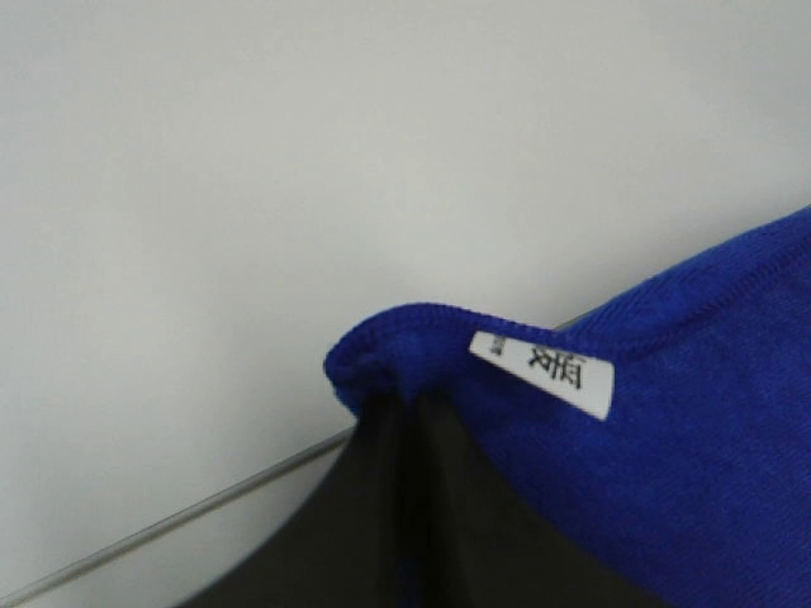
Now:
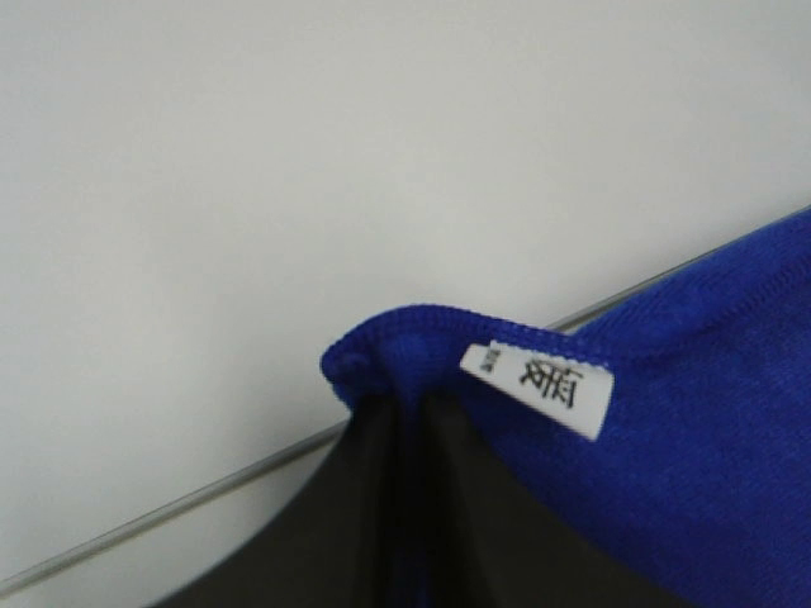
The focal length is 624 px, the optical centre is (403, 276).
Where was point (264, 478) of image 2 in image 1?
[266, 485]
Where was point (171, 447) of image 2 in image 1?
[179, 458]
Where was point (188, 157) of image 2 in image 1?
[184, 178]
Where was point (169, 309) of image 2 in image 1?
[172, 327]
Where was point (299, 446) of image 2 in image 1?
[298, 455]
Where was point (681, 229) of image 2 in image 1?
[646, 247]
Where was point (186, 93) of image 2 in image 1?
[181, 114]
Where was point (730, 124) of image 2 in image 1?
[693, 146]
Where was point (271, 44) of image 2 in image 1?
[261, 65]
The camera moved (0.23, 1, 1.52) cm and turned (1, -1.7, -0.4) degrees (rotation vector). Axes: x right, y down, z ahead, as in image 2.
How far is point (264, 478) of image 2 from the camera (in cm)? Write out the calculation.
Same point in image 1: (266, 485)
Lens distortion: small
Without the rotation = (266, 485) rotated by (-1, 1.7, 0.4) degrees = (283, 495)
Parallax in x = 283 - 264 = 19 px
Pixels from centre = 283 - 403 = -120 px
Depth = (focal length · move right - pixels from centre · move ahead) / parallax = (624 · 0.23 - (-120) · 1.52) / 19 = (143.52 - (-182.4)) / 19 = 325.92 / 19 = 17.2 cm
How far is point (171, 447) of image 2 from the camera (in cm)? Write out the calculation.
Same point in image 1: (179, 458)
Lens distortion: small
Without the rotation = (179, 458) rotated by (-1, 1.7, 0.4) degrees = (197, 466)
Parallax in x = 197 - 171 = 26 px
Pixels from centre = 197 - 403 = -206 px
Depth = (focal length · move right - pixels from centre · move ahead) / parallax = (624 · 0.23 - (-206) · 1.52) / 26 = (143.52 - (-313.12)) / 26 = 456.64 / 26 = 17.6 cm
